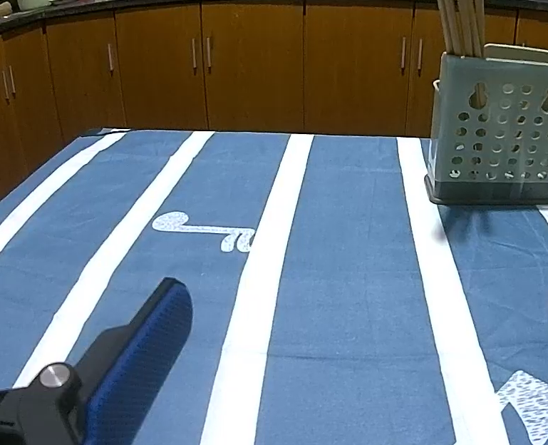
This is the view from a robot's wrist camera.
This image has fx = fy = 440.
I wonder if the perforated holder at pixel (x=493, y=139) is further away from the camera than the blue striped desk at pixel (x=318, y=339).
Yes

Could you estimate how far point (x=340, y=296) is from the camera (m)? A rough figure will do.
0.30 m

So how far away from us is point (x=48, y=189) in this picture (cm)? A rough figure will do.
45 cm

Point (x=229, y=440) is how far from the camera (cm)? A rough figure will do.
21 cm

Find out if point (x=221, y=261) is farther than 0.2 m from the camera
Yes

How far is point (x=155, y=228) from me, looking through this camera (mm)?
385 mm

